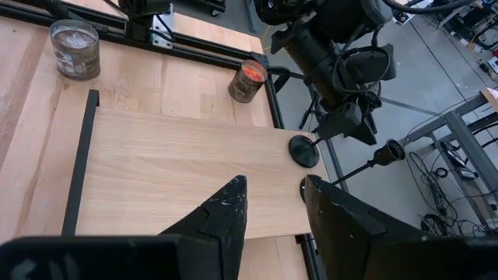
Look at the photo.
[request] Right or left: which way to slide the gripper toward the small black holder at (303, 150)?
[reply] right
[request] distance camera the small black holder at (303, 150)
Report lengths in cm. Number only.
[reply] 48.1
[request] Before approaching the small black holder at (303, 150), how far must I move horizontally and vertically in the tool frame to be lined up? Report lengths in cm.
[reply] 9.0 right, 12.8 down
